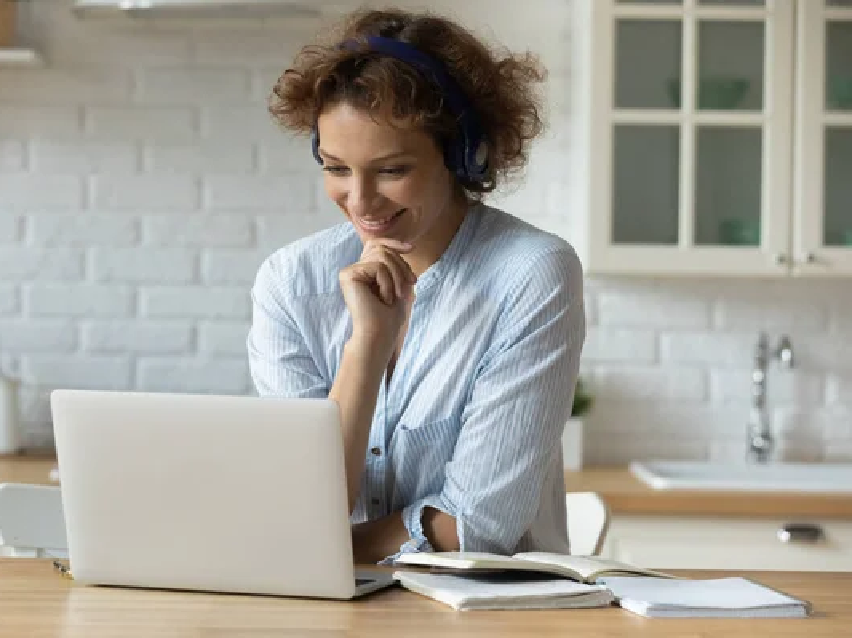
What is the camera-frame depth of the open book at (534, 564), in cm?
175.9
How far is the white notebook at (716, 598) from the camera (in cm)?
168.8
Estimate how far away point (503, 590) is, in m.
1.691
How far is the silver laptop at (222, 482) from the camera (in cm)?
167.5
